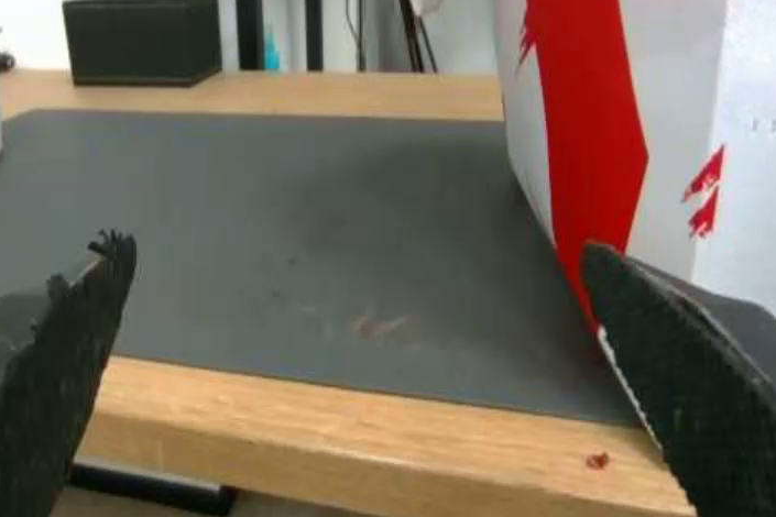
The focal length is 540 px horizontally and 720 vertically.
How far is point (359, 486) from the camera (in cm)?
23.9
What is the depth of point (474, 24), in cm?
288.3
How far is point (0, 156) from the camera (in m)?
0.553
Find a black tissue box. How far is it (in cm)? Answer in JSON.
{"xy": [126, 40], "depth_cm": 79.6}
